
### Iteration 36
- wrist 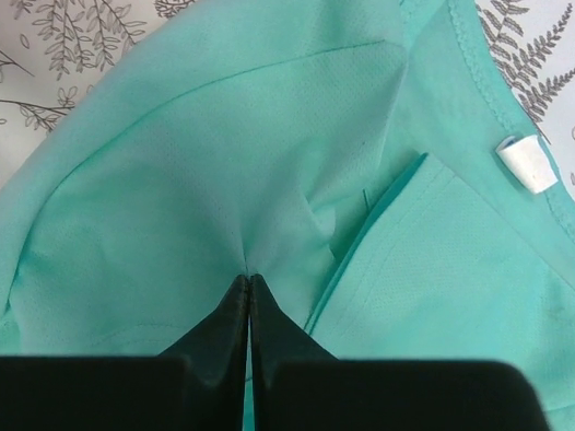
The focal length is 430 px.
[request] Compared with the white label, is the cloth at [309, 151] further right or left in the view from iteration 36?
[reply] left

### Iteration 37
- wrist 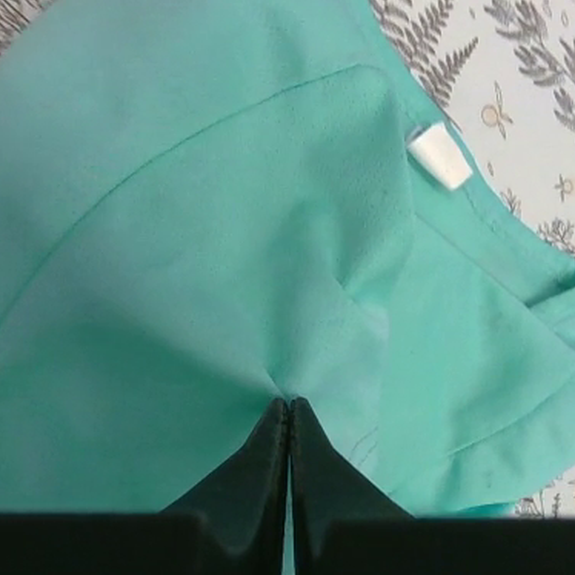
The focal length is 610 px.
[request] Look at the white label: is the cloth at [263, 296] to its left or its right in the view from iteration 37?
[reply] left
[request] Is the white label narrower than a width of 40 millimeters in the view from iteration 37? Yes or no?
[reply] yes
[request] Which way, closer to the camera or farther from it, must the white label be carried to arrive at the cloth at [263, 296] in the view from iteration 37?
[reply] closer
